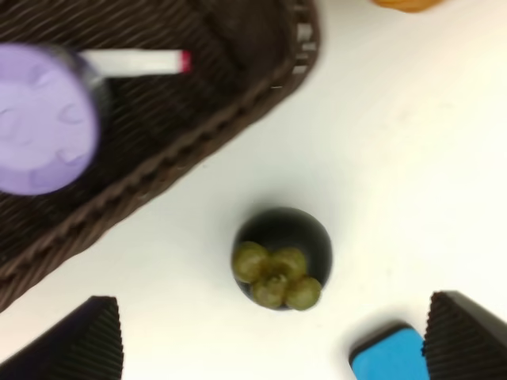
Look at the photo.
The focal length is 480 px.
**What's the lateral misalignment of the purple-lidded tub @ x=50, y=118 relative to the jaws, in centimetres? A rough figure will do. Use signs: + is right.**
-10

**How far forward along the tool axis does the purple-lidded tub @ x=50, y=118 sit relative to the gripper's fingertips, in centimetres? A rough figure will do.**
13

